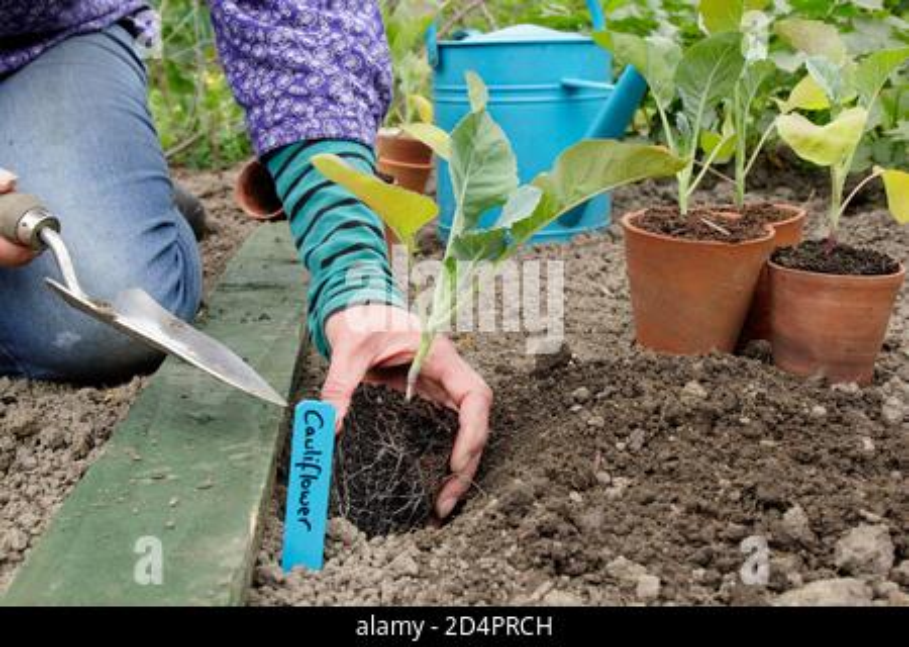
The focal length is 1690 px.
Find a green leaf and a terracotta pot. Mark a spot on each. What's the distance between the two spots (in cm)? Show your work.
Green leaf: pixel (592, 178), depth ≈ 112.5 cm
Terracotta pot: pixel (691, 290), depth ≈ 139.3 cm
Offset across the image ≈ 12.4 cm
Depth offset = 139.3 - 112.5 = 26.8 cm
Total distance = sqrt(offset across the image^2 + depth offset^2) = sqrt(12.4^2 + 26.8^2) = 29.5 cm
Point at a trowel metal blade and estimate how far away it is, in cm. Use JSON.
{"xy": [172, 338], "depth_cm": 122.0}
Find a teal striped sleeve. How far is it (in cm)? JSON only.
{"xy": [334, 233], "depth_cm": 125.6}
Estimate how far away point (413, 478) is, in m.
1.182
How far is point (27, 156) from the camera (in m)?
1.525
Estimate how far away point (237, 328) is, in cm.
149.5
